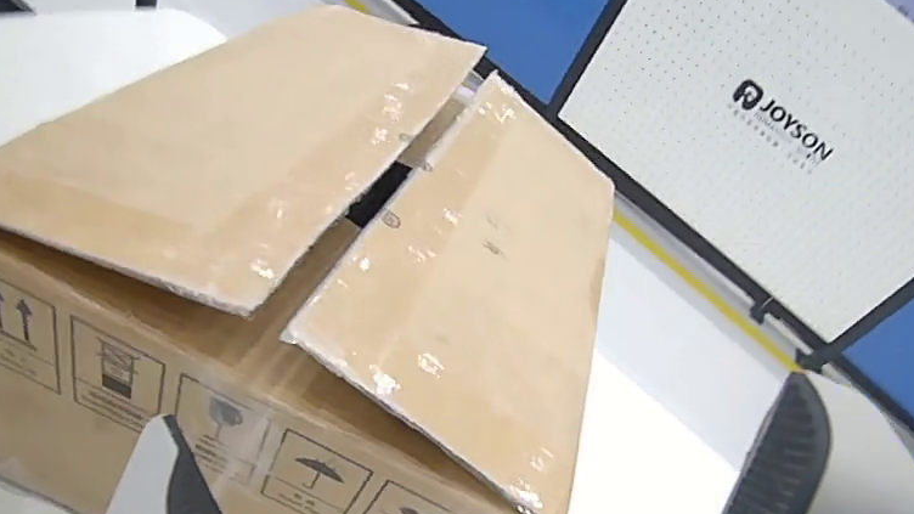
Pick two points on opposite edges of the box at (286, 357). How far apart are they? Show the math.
Physical size ~ 34.7 cm
Edge pixels: (12, 482), (612, 209)
Apparent size = sqrt((612 - 12)**2 + (482 - 209)**2) = 659 px
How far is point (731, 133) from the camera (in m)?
2.192
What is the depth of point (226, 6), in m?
1.863
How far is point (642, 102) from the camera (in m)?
2.301
